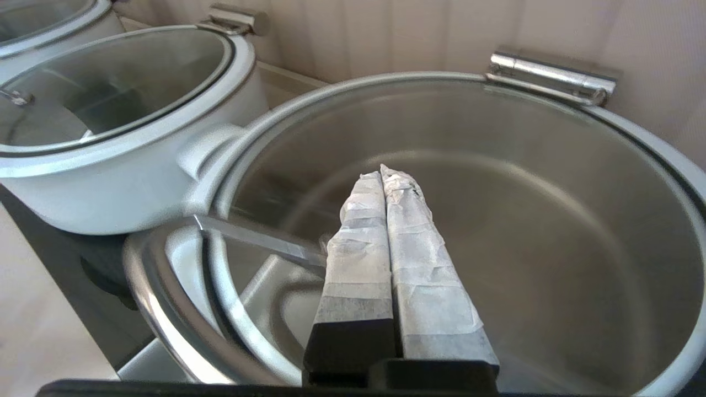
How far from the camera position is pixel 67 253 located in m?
0.389

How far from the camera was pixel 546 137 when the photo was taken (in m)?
0.300

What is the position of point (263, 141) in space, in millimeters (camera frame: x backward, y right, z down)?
(-288, -75, -48)

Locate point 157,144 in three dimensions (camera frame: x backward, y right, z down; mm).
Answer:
(-336, -191, -54)

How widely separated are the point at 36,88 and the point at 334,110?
40.5 cm

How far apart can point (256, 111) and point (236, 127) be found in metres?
0.060

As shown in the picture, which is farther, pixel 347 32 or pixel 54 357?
pixel 347 32

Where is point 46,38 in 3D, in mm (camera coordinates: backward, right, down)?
(-596, -533, -278)

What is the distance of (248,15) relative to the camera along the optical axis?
0.513m

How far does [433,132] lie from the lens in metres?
0.344

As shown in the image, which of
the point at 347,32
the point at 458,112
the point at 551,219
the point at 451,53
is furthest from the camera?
the point at 347,32

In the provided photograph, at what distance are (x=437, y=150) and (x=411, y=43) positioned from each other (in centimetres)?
16.1

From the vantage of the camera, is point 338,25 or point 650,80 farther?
point 338,25

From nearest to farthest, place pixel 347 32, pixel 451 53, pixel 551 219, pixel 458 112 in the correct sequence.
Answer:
pixel 551 219
pixel 458 112
pixel 451 53
pixel 347 32

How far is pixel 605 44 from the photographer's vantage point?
302 mm

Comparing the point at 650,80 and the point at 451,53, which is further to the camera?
the point at 451,53

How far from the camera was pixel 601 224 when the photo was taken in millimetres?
255

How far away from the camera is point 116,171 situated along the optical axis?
33.2 cm

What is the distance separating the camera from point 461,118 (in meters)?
0.331

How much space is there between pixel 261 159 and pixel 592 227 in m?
0.256

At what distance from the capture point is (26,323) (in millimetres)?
331

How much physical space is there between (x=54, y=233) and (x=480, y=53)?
20.99 inches

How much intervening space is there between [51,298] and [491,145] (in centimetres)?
45.8
